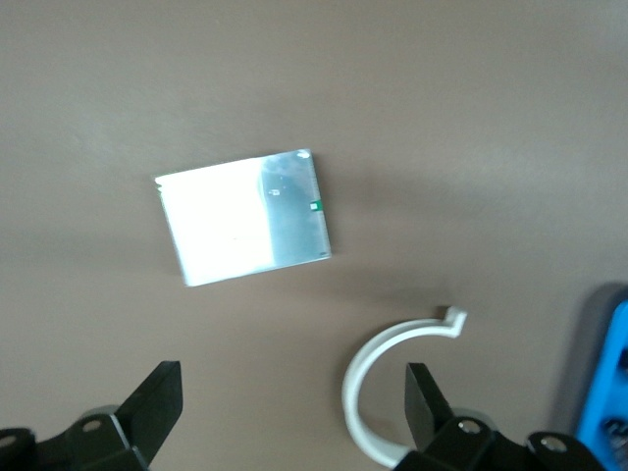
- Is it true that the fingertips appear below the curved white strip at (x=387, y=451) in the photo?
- no
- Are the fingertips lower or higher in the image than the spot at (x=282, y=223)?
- lower
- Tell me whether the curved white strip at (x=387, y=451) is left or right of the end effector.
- right
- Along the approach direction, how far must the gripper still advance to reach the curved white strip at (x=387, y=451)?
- 0.227 metres
